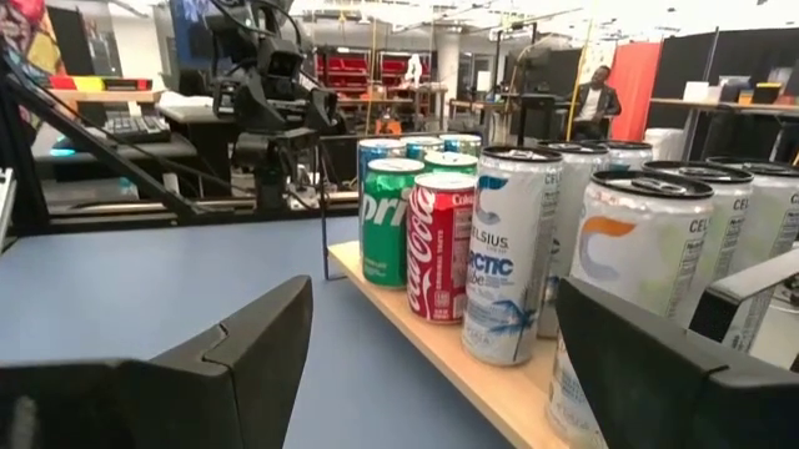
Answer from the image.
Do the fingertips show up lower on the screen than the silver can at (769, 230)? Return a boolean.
True.
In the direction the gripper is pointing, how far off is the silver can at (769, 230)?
13.5 centimeters along the approach axis.
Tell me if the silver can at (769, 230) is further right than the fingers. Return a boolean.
true
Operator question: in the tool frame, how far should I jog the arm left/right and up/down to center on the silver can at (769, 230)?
Go 21.5 centimeters to the right and 3.3 centimeters down.
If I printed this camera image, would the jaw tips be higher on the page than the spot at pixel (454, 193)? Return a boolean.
False.
